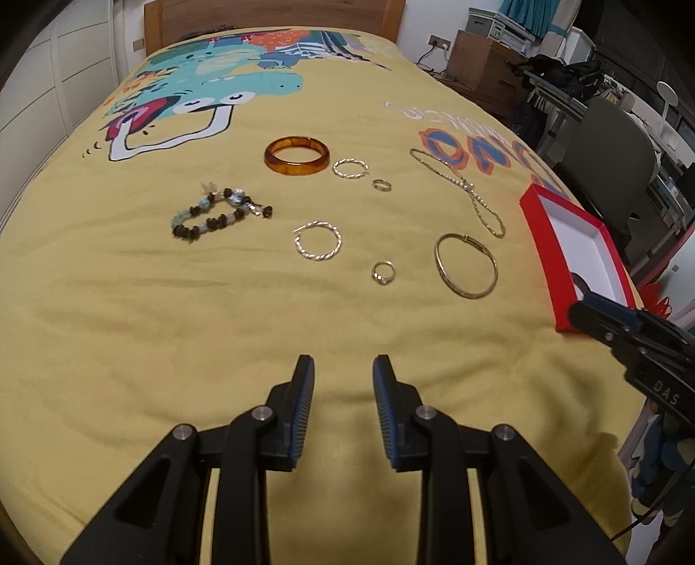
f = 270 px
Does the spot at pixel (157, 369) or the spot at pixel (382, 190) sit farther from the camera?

spot at pixel (382, 190)

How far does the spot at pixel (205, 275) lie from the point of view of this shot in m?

0.193

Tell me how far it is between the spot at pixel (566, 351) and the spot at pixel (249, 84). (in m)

0.727

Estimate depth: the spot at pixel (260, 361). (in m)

0.168

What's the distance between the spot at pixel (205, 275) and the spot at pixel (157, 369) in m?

0.084

